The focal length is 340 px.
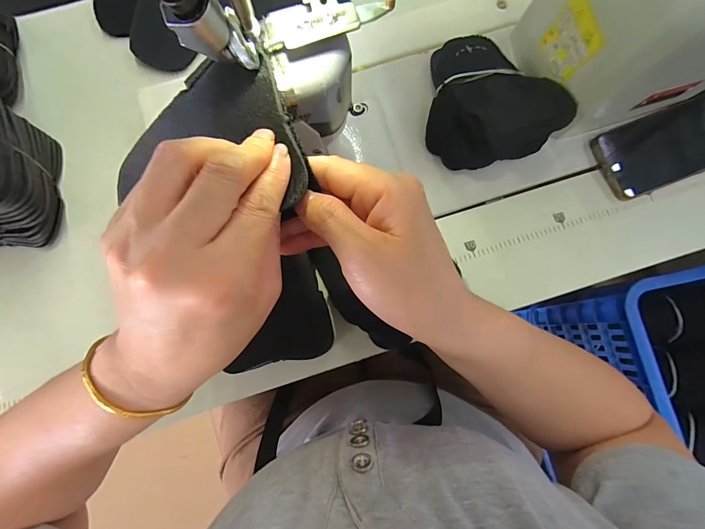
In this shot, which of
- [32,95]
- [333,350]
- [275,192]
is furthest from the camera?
[32,95]

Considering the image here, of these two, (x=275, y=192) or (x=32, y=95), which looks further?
(x=32, y=95)

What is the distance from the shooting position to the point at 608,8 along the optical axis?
0.853 ft

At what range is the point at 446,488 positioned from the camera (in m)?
0.183

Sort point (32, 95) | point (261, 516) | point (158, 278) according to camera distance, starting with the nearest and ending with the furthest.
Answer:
point (158, 278) → point (261, 516) → point (32, 95)

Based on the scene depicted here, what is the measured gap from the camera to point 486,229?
0.363 metres

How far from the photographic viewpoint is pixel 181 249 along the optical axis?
0.424 feet

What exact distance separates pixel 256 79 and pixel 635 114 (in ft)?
1.226

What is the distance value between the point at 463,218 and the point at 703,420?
2.456ft

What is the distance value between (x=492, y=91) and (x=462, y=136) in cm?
4.4

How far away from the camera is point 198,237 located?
134 mm

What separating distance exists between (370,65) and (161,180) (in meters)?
0.313

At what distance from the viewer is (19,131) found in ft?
1.137

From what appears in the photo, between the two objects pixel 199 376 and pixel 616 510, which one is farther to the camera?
pixel 616 510

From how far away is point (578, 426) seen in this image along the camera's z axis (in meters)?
0.242

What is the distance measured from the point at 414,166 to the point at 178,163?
26.8cm

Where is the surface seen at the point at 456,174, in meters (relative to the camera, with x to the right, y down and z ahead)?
(0.110, -0.096, 0.367)

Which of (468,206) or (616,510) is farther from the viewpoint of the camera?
(468,206)

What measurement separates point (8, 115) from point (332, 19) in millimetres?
372

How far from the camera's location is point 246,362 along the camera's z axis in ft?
0.947

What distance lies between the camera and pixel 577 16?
0.286m

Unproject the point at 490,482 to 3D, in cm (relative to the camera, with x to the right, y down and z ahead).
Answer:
(7.3, 11.6, 18.3)

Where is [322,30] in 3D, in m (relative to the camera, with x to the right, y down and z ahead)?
(-0.016, -0.122, 0.179)
